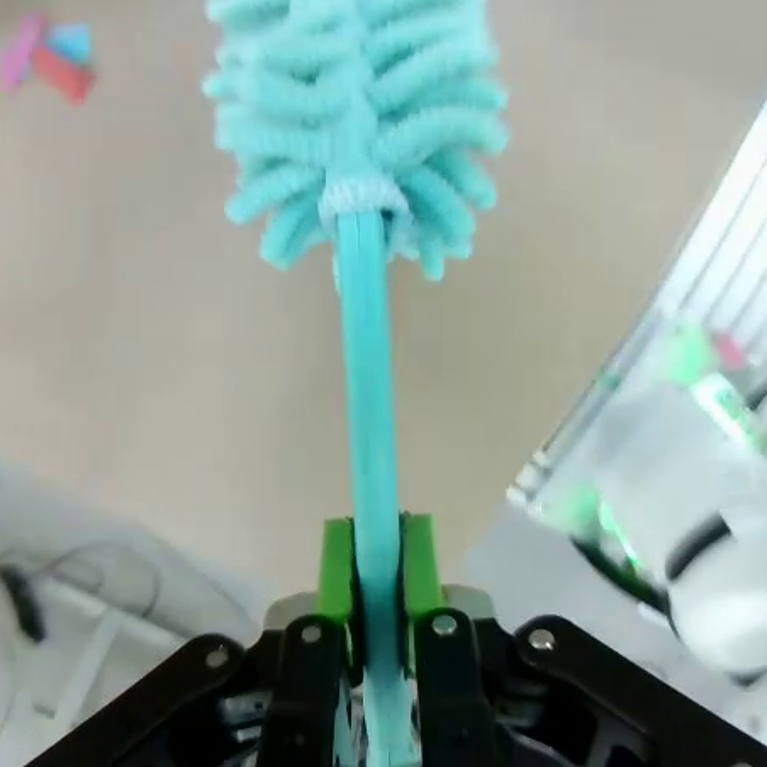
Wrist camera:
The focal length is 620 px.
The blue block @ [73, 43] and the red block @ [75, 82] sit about 2.4 cm from each other.
